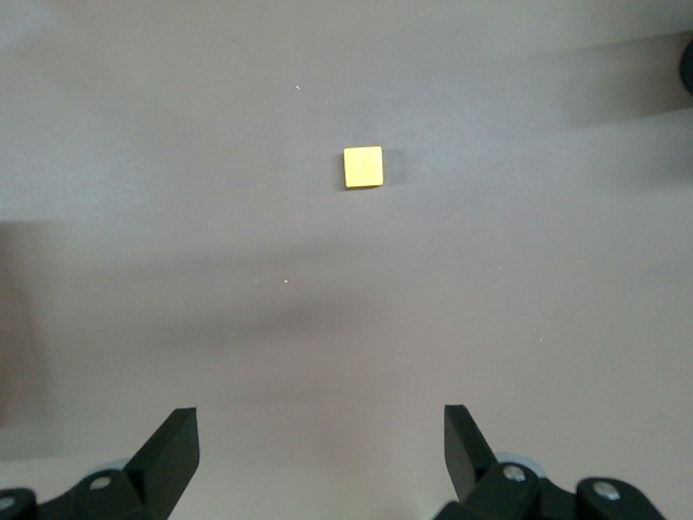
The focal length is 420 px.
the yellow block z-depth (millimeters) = 548
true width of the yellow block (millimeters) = 50
